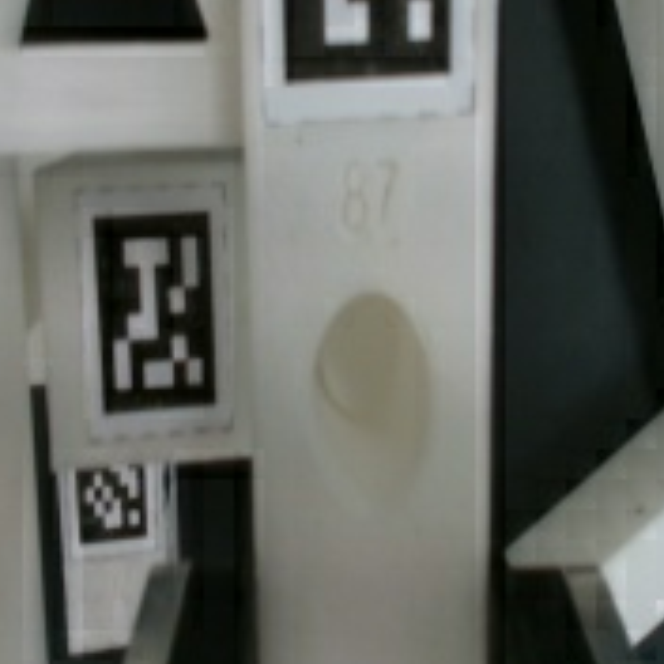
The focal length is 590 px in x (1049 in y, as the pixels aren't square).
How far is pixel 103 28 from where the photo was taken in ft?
0.630

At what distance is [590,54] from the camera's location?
20.0 cm

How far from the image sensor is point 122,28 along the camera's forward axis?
0.631ft

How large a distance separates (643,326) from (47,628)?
0.220m

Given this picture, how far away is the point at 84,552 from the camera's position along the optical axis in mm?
184

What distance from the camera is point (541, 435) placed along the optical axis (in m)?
0.216

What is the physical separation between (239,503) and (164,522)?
0.035 metres

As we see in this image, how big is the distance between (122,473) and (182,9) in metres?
0.085

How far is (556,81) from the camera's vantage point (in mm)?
200

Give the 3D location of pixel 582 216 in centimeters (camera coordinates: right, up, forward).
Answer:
(8.7, 2.3, 20.7)

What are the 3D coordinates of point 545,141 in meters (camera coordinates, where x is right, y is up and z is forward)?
(0.073, 0.037, 0.203)

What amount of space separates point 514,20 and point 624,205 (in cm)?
5.4

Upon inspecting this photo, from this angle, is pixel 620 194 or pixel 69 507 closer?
pixel 69 507

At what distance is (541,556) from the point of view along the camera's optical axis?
0.694ft

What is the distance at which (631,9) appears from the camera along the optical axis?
0.185m

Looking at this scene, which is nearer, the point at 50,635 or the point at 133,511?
the point at 133,511

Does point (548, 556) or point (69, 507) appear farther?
point (548, 556)
